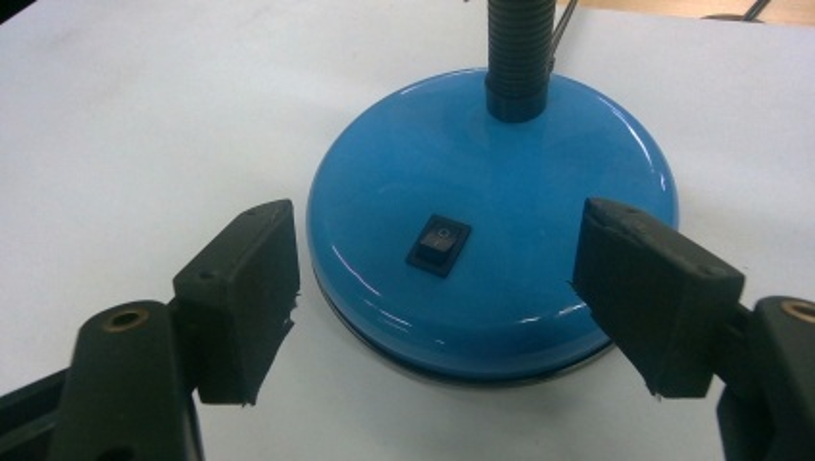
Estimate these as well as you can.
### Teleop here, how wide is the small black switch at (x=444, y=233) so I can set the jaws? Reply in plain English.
Looks like 1.4 cm.

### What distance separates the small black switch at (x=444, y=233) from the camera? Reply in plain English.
It's about 14.2 cm away.

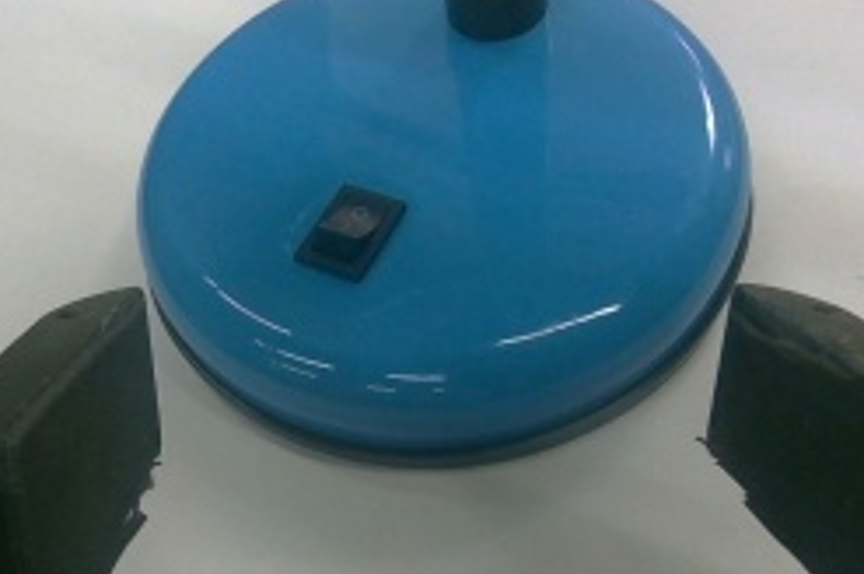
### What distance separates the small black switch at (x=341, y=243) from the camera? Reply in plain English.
It's about 15.3 cm away.

